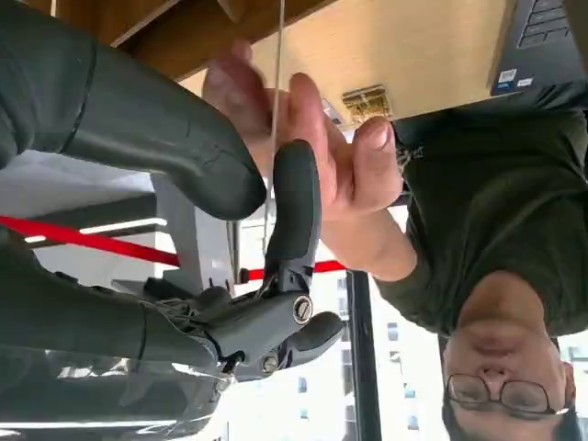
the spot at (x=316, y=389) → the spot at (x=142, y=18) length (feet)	11
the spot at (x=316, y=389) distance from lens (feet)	10
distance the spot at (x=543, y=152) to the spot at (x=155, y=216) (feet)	9
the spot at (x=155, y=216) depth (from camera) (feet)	10
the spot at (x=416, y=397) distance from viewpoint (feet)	10
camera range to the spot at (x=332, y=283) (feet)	11
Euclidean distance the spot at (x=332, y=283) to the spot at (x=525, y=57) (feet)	10
